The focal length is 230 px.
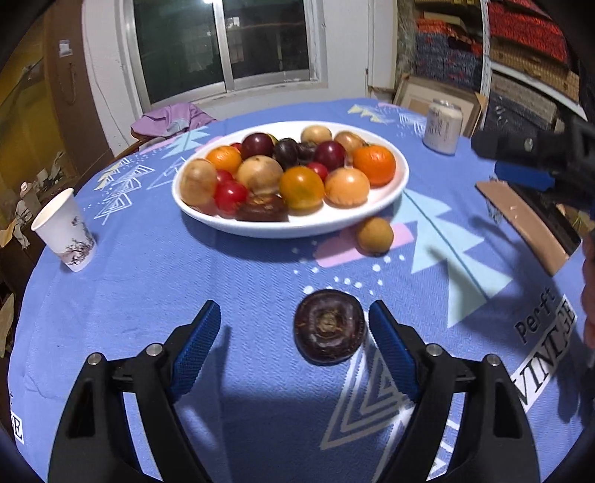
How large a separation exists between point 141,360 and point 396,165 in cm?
25.8

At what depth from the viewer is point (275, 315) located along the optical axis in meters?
0.144

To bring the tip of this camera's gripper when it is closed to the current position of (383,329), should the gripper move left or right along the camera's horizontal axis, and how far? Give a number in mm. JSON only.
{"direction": "right", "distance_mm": 41}

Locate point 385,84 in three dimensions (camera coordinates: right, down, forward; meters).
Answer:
(0.614, -1.082, 1.173)

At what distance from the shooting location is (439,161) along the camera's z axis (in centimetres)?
28.7

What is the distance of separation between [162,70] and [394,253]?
1.537 meters

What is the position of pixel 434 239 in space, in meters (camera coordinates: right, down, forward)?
(0.127, -0.005, 0.178)

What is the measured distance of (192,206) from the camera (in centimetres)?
18.6

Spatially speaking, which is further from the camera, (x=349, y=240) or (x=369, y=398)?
(x=349, y=240)

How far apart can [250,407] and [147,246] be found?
0.183 meters

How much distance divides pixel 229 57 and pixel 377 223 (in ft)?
4.619

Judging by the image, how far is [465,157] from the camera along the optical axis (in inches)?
11.89

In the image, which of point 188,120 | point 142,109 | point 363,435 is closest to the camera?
point 363,435

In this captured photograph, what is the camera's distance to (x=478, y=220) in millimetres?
189

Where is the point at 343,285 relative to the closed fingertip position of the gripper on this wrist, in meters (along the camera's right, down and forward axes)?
(0.035, -0.006, 0.025)

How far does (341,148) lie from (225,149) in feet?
0.414

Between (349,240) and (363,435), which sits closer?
(363,435)

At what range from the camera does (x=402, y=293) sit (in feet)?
0.477

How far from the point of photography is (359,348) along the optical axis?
12.3 centimetres

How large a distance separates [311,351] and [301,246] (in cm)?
9.1

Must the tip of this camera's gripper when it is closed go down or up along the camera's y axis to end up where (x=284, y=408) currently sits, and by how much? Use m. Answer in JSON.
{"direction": "down", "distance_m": 0.055}

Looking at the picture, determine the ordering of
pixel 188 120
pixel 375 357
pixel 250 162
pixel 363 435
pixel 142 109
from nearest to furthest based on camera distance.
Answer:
pixel 363 435, pixel 375 357, pixel 250 162, pixel 188 120, pixel 142 109

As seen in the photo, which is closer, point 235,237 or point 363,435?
point 363,435

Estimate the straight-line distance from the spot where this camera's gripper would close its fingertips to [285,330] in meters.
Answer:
0.020

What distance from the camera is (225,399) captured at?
4.15 inches

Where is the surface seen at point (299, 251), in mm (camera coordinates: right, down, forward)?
(5, 5, 181)

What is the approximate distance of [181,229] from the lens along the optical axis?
213 mm
